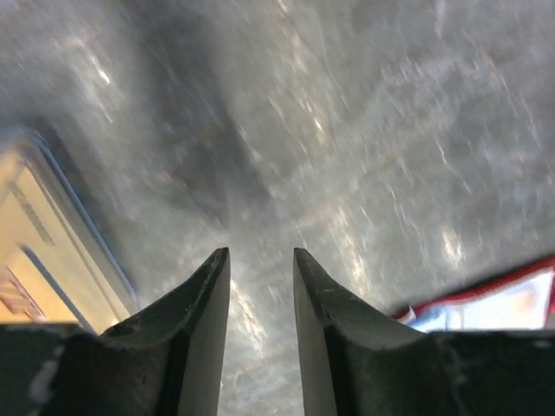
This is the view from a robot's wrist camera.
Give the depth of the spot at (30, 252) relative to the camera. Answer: Somewhere near 5.6 inches.
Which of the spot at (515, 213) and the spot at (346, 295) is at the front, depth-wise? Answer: That would be the spot at (346, 295).
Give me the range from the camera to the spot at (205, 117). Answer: Looks like 5.0 inches.
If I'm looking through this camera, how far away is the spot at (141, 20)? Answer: It's about 4.2 inches away.
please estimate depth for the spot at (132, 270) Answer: Looks like 6.2 inches.
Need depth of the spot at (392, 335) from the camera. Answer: The camera is 2.7 inches from the spot at (392, 335).
